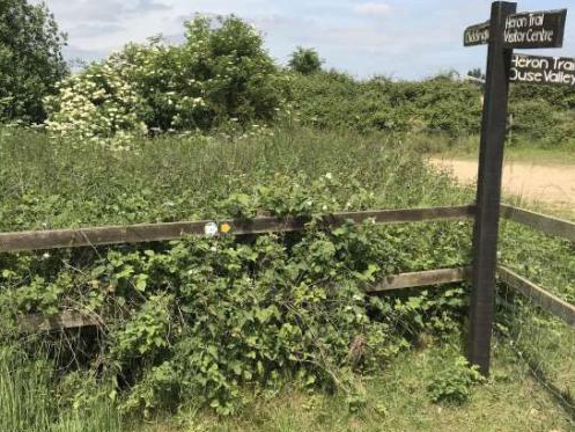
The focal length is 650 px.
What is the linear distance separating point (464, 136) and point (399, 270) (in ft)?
59.6

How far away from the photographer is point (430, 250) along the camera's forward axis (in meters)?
4.91

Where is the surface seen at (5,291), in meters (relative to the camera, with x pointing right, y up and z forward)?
(-1.56, -0.41, 3.58)

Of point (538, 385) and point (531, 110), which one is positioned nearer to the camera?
point (538, 385)

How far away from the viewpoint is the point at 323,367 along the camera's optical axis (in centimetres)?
409

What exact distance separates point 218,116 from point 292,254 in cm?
723

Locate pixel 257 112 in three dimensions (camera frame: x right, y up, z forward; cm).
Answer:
(-55, 187, 1183)

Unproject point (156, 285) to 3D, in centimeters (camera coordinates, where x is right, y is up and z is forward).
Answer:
(-79, -42, 393)

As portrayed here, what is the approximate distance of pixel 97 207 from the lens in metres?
4.35

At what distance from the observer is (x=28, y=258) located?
3742 mm

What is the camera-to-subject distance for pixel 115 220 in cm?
418

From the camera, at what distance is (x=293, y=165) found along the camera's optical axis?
6255mm

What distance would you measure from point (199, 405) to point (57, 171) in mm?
2357

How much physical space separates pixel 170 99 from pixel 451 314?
294 inches

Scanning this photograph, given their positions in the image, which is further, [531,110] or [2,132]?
[531,110]

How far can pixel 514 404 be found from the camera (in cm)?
410

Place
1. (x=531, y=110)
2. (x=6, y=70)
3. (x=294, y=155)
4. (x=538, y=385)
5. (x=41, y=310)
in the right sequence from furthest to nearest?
(x=531, y=110) > (x=6, y=70) > (x=294, y=155) > (x=538, y=385) > (x=41, y=310)

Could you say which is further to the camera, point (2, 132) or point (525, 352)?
point (2, 132)

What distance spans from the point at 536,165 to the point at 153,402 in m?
16.2

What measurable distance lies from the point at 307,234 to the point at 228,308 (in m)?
0.79

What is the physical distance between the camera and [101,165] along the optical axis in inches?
220

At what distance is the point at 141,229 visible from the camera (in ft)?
12.5

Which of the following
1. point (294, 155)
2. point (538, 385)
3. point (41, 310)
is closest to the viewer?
point (41, 310)
